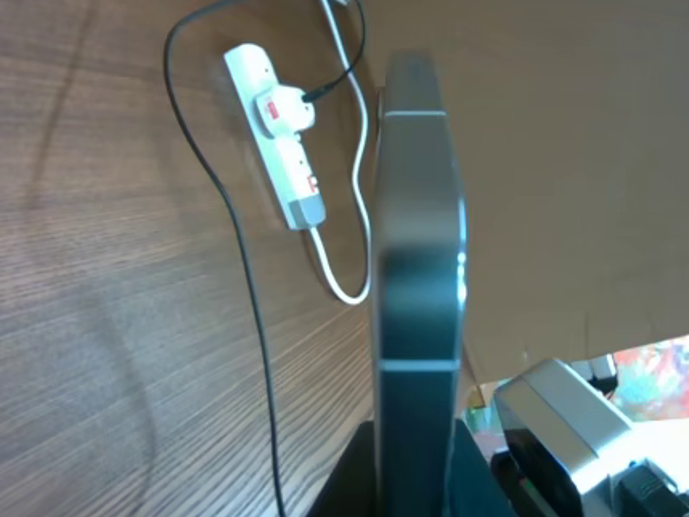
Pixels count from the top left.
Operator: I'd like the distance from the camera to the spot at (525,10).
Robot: around 82.0 centimeters
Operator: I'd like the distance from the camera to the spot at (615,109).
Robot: around 79.7 centimeters
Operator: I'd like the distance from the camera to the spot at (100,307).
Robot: around 37.0 centimeters
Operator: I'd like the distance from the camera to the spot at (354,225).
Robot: around 72.6 centimeters
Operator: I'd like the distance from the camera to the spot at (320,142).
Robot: around 71.0 centimeters
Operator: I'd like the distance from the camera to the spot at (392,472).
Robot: around 6.4 centimeters
